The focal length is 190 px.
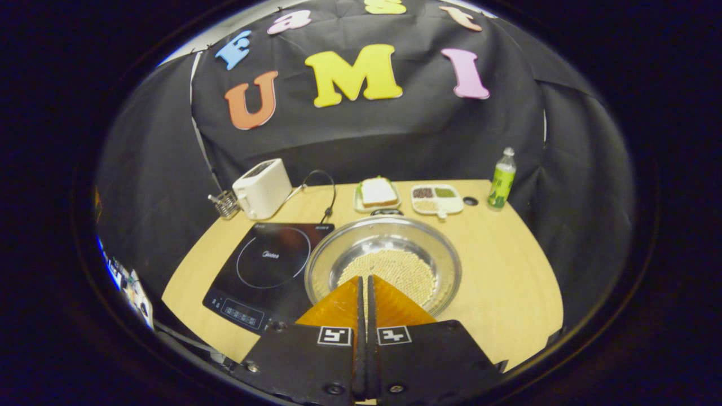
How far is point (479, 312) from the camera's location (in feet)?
0.78

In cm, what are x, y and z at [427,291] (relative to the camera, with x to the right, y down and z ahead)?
(12.4, 18.0, 29.5)

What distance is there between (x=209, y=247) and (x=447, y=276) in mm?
717

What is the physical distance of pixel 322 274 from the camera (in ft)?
1.08

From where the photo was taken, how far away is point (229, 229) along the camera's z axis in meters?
0.55

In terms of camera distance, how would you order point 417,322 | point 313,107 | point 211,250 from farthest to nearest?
point 313,107, point 211,250, point 417,322

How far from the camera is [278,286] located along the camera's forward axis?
0.30 m

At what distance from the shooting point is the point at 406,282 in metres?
0.32

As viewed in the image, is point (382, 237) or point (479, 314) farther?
point (382, 237)

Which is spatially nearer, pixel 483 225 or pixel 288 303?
pixel 288 303

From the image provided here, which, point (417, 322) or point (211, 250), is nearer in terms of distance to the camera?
point (417, 322)

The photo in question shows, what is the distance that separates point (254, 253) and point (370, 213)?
36.0cm

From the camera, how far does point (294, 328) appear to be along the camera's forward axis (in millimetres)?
62

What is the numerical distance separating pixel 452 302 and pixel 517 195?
0.91 m

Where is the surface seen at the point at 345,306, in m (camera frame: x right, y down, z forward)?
(-0.010, 0.069, 0.096)

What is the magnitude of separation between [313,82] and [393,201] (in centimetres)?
64.5

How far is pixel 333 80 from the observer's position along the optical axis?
22.03 inches

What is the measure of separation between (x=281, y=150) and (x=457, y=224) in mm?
790

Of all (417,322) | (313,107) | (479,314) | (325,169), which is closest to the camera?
(417,322)

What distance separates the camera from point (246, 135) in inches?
27.42

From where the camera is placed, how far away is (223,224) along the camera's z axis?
0.57m

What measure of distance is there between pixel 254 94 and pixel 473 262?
3.558 ft

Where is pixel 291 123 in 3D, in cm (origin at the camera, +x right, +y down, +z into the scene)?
(-30.9, -41.8, 67.7)
